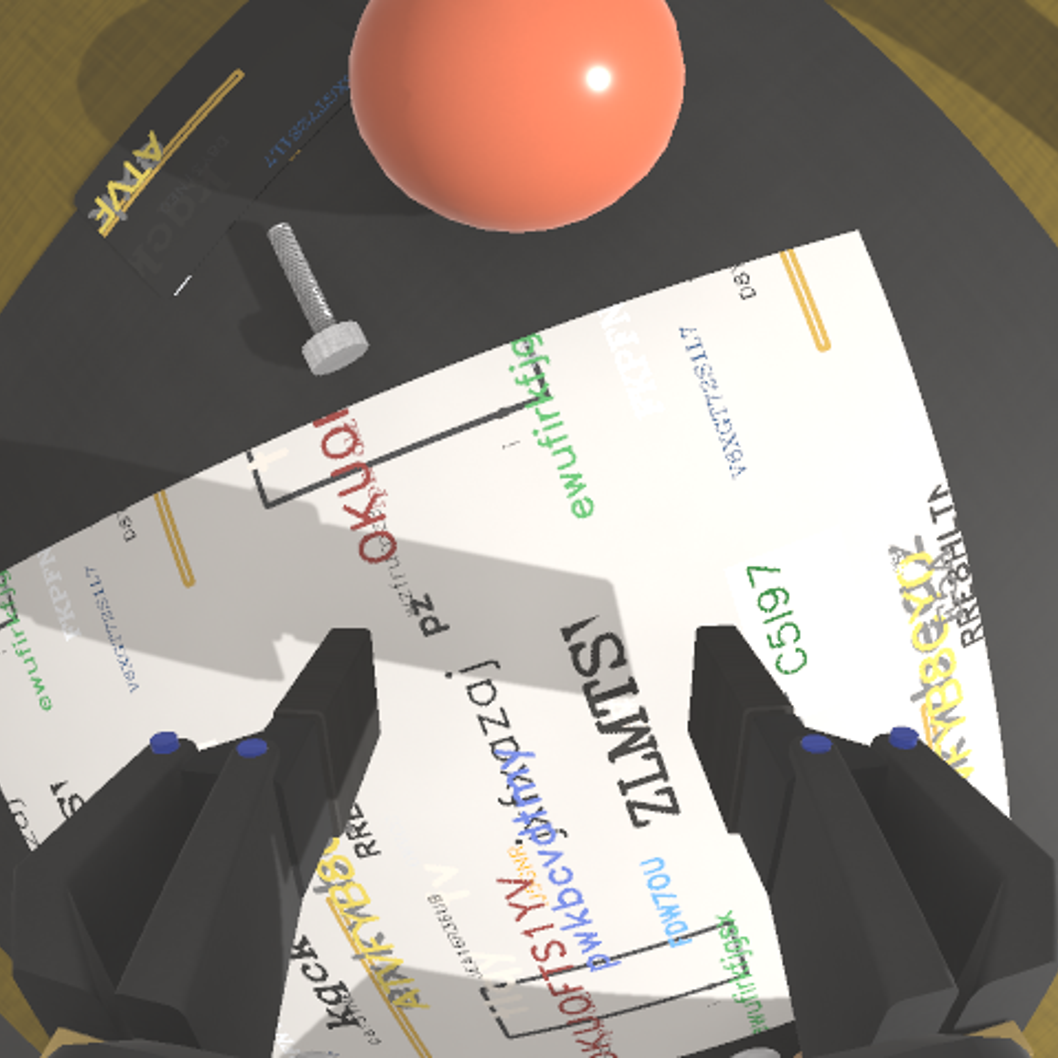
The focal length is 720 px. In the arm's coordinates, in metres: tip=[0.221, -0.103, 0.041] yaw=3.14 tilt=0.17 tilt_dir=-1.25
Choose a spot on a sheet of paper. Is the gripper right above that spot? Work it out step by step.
Sheet of paper: pixel (527, 653)
Where the gripper would land: (537, 665)
Error right in the image ≈ -0.002 m
Error up in the image ≈ 0.003 m
Image right, in the arm's axes = (cos(yaw), sin(yaw)) = (cos(3.14), sin(3.14)) = (-1.000, 0.002)
Image up, in the arm's axes = (-sin(yaw), cos(yaw)) = (-0.002, -1.000)
Move = error right · image right + error up · image up = -0.002 · (-1.000, 0.002) + 0.003 · (-0.002, -1.000) = (0.002, -0.003) m
Goal = tip + move = (0.221, -0.103) + (0.002, -0.003) = (0.223, -0.106) m
Length of the move = √(0.002² + (-0.003)²) = 0.004 m
Lined up (within 0.02 m)? 0.004 < 0.02, so yes
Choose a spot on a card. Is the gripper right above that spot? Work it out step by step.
Card: pixel (217, 137)
Where the gripper would land: (537, 665)
Error right in the image ≈ -0.084 m
Error up in the image ≈ 0.139 m
Image right, in the arm's axes = (cos(yaw), sin(yaw)) = (cos(3.14), sin(3.14)) = (-1.000, 0.002)
Image up, in the arm's axes = (-sin(yaw), cos(yaw)) = (-0.002, -1.000)
Move = error right · image right + error up · image up = -0.084 · (-1.000, 0.002) + 0.139 · (-0.002, -1.000) = (0.084, -0.139) m
Goal = tip + move = (0.221, -0.103) + (0.084, -0.139) = (0.305, -0.242) m
Length of the move = √(0.084² + (-0.139)²) = 0.162 m
Lined up (within 0.02 m)? 0.162 ≥ 0.02, so no
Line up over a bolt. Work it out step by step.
Bolt: pixel (329, 338)
Where the gripper would land: (537, 665)
Error right in the image ≈ -0.044 m
Error up in the image ≈ 0.076 m
Image right, in the arm's axes = (cos(yaw), sin(yaw)) = (cos(3.14), sin(3.14)) = (-1.000, 0.002)
Image up, in the arm's axes = (-sin(yaw), cos(yaw)) = (-0.002, -1.000)
Move = error right · image right + error up · image up = -0.044 · (-1.000, 0.002) + 0.076 · (-0.002, -1.000) = (0.044, -0.076) m
Goal = tip + move = (0.221, -0.103) + (0.044, -0.076) = (0.265, -0.179) m
Length of the move = √(0.044² + (-0.076)²) = 0.088 m
Already lined up (within 0.02 m)? 0.088 ≥ 0.02, so no
